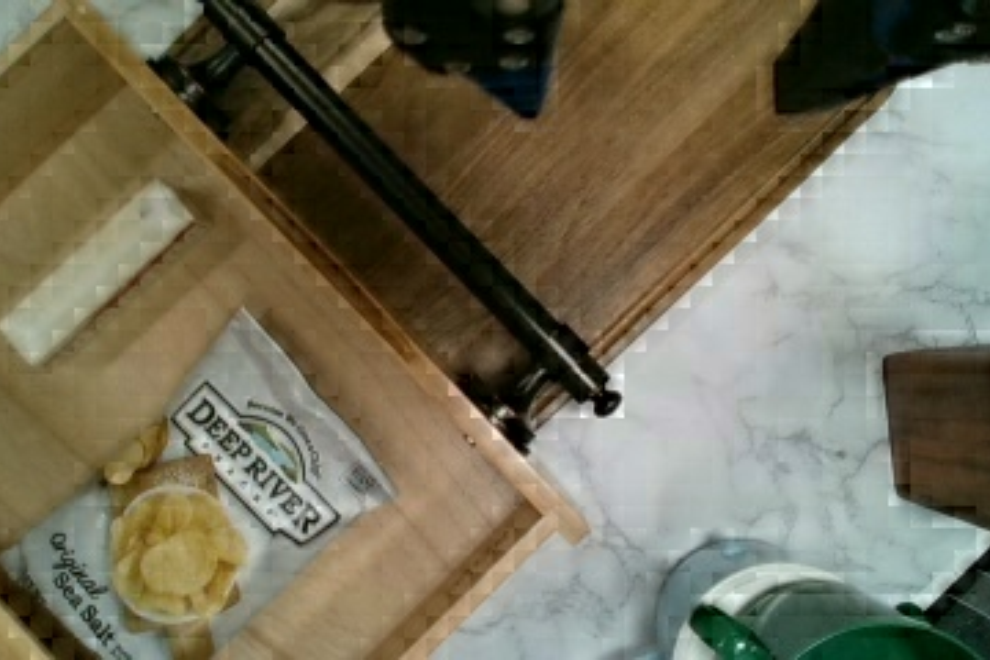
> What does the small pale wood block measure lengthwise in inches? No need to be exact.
5 inches.
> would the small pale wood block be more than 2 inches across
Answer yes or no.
No.
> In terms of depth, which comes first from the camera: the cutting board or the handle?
The handle.
